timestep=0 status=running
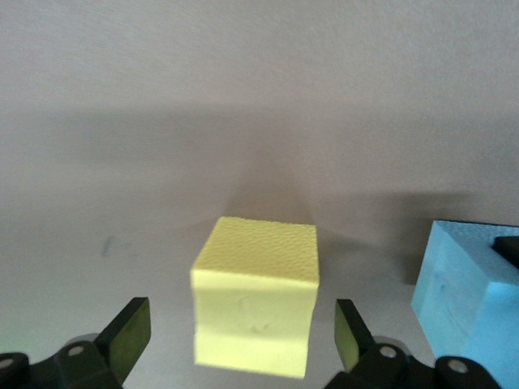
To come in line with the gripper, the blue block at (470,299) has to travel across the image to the left.
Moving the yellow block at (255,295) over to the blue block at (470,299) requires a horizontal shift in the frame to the right.
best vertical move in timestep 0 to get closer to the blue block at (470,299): up
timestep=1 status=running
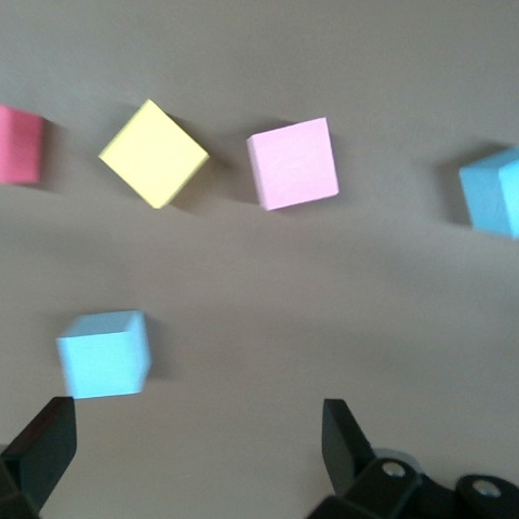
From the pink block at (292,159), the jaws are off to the left as seen in the photo.
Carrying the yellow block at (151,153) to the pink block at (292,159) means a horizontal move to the right in the frame.
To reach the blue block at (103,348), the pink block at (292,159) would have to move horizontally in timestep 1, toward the left.
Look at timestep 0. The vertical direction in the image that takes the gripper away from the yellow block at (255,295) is down.
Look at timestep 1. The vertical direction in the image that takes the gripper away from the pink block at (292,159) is down.
